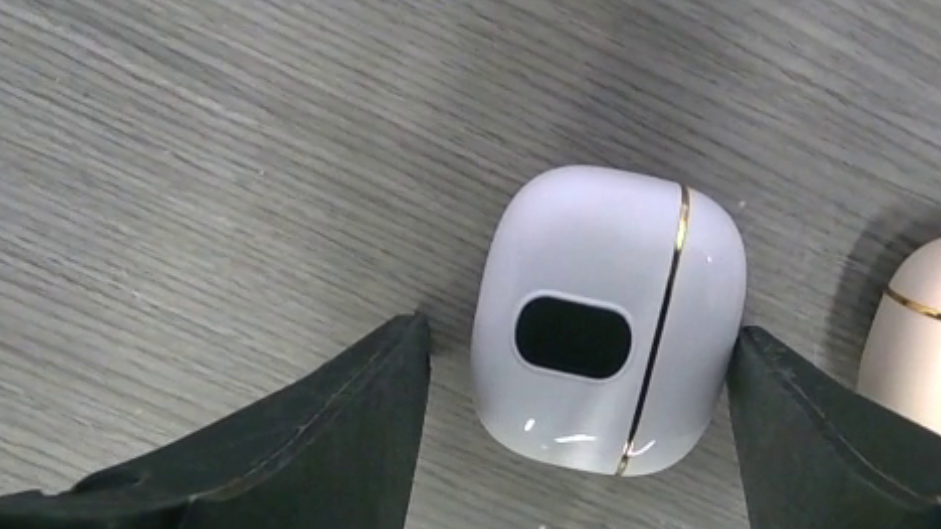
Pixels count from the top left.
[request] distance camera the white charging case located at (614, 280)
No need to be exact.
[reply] 13 centimeters
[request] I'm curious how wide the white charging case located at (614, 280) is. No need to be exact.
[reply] 4 centimeters
